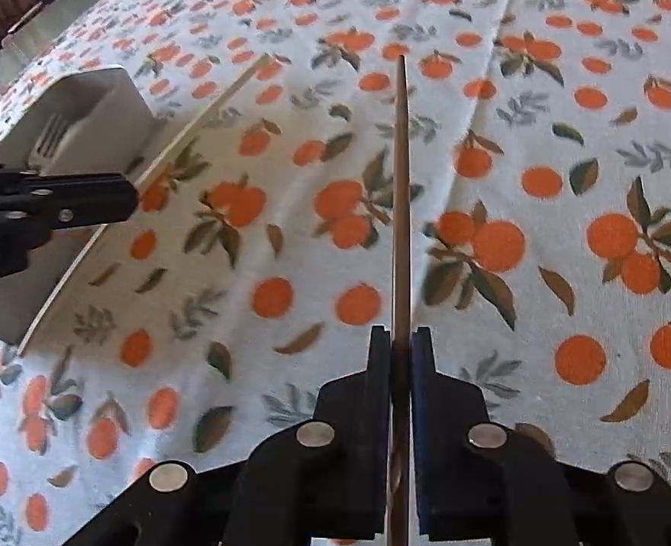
**Question:** Point (665, 360) is how far from the camera? A rough figure will do.
**Answer:** 151 mm

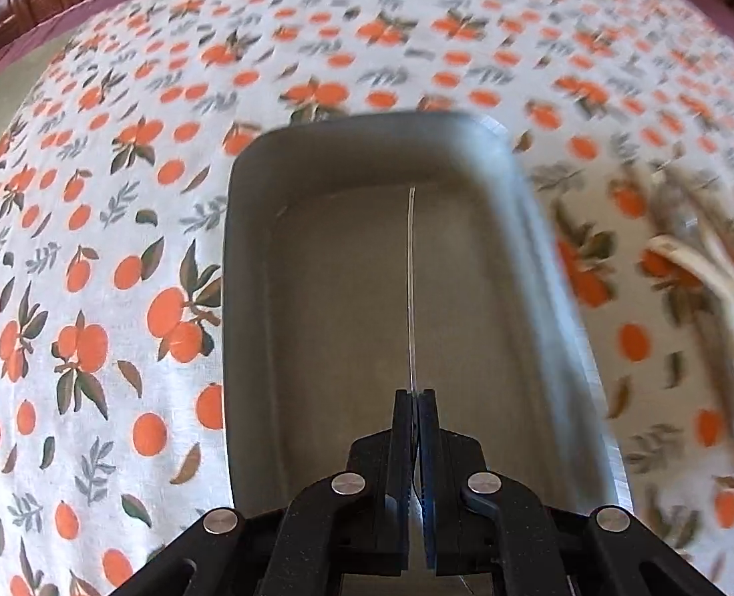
**Question:** Point (271, 254) is how far from the camera? A rough figure will do.
**Answer:** 203 mm

